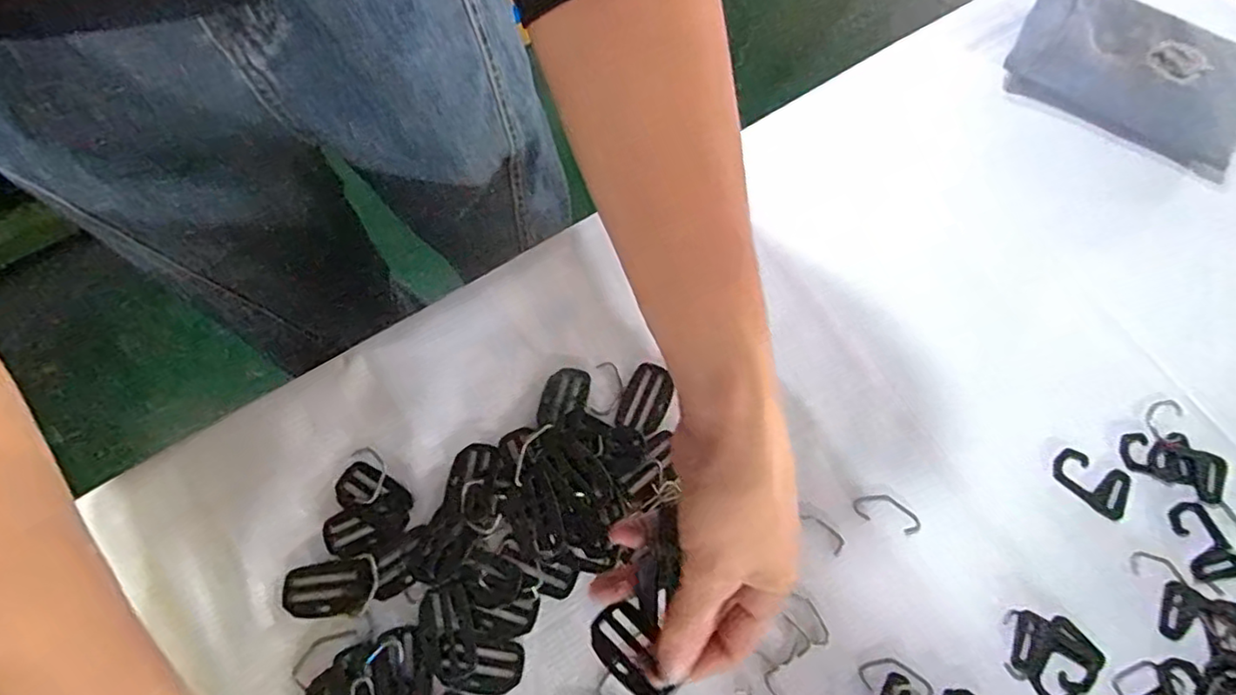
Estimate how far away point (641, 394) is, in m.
0.394
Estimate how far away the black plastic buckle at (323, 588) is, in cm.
35.1
